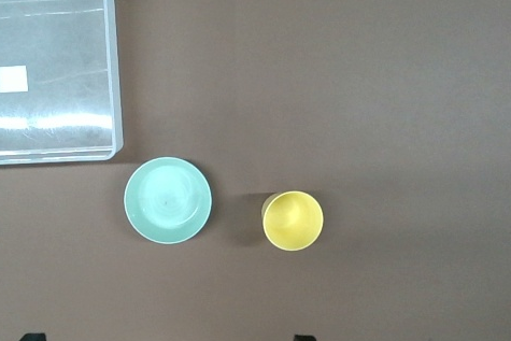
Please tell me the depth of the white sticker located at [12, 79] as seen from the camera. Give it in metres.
0.594 metres
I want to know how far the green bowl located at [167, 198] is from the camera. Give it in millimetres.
614 millimetres
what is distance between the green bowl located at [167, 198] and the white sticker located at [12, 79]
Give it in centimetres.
28.0 centimetres
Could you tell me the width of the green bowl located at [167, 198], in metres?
0.122 metres
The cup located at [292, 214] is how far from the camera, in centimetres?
59.9 centimetres
